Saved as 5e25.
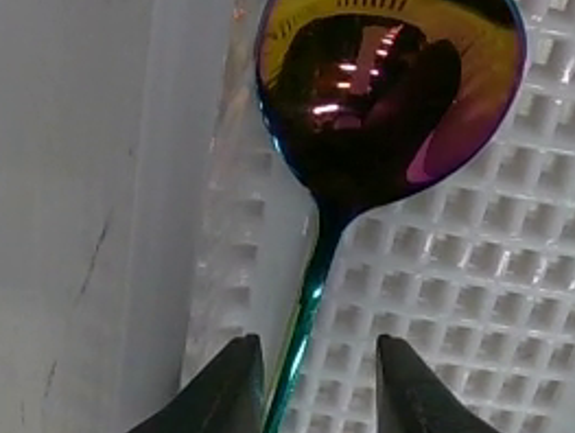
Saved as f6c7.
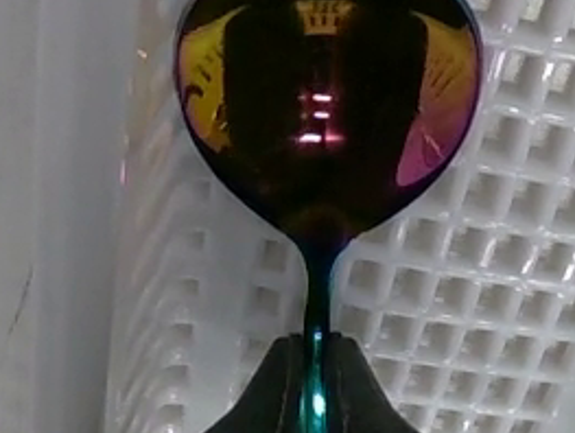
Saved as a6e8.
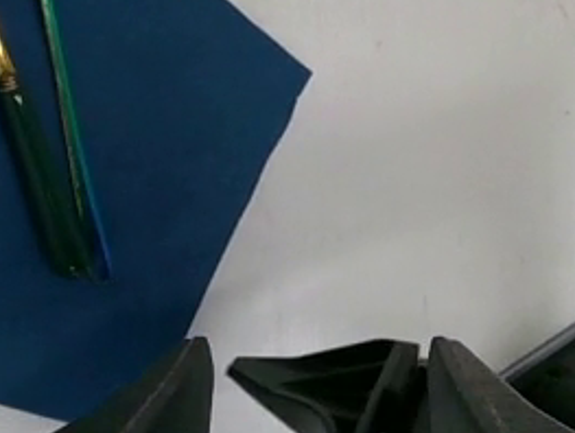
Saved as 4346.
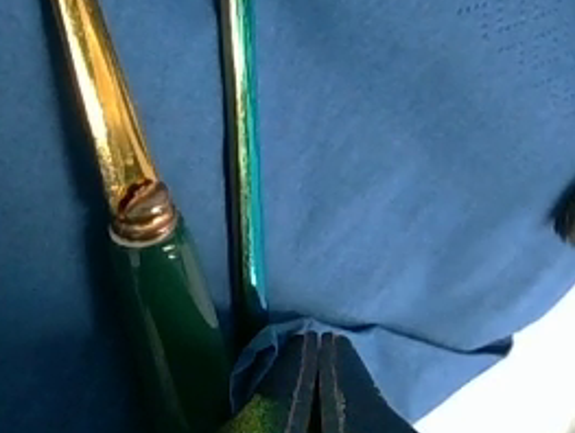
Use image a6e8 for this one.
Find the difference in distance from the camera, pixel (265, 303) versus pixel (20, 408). 0.083 m
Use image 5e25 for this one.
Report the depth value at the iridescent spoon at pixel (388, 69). 0.118 m
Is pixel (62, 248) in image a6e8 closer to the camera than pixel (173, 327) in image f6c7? No
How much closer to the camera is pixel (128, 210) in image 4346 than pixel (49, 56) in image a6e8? 0.238 m
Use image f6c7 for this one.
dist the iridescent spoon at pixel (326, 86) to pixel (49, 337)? 0.077 m
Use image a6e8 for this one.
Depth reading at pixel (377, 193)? 0.490 m
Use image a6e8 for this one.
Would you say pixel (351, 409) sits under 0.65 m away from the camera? Yes
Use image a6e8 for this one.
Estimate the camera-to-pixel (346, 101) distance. 0.457 m
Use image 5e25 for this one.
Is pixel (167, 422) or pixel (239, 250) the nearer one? Pixel (167, 422)
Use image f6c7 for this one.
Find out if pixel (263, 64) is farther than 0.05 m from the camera Yes
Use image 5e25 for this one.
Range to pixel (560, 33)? 0.139 m
